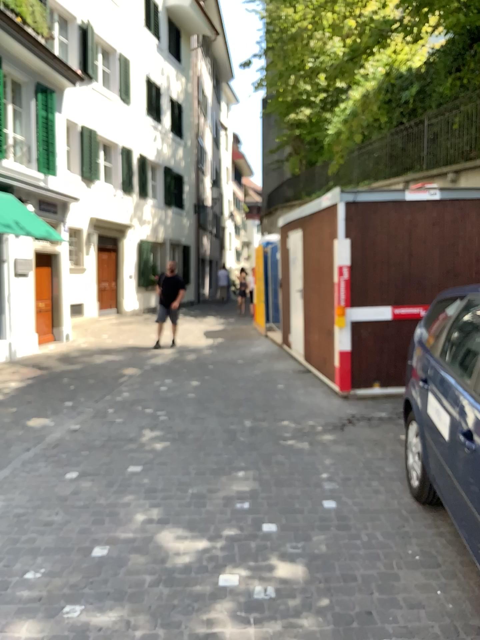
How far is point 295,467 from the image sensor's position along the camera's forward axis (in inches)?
168

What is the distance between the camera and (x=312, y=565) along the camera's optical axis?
2881 mm

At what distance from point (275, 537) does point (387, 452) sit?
1.64 metres

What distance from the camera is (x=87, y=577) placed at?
2842mm

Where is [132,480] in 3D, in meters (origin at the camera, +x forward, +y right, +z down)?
(4.09, -0.82, 1.22)

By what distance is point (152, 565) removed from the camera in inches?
115

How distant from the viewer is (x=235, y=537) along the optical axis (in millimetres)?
3197

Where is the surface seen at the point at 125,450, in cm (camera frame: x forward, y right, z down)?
(473, -101, 115)

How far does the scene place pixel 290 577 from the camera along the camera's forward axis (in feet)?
9.10

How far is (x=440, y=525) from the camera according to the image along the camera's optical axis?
128 inches

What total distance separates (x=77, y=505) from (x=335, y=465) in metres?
1.94

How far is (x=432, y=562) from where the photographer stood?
2861mm

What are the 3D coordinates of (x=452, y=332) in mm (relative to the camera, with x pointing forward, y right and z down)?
(3152, 1230, 84)

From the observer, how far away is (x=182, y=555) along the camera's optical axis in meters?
3.02
